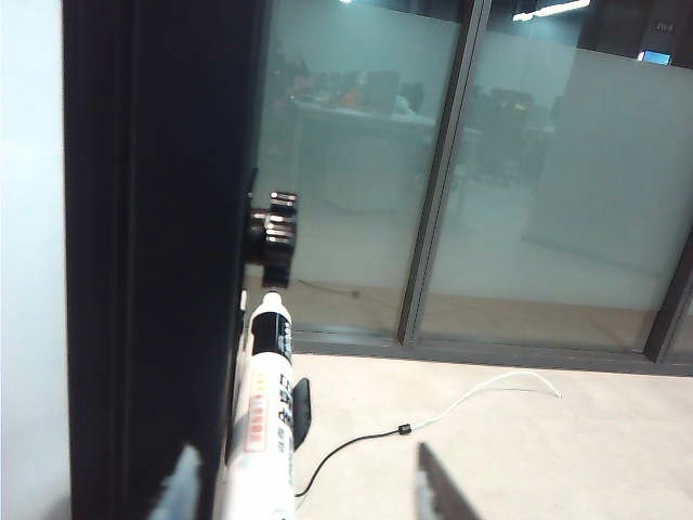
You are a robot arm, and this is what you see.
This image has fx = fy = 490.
Whether the marker pen at x=265, y=424 is to the gripper's right. No.
What translation, sideways and vertical only, points the jaws at the black knob at x=272, y=232? Roughly is fine. 1 cm to the left, then 3 cm up.
How far should the end effector advance along its axis to be level with the black knob at x=272, y=232? Roughly is fine. About 3 cm.
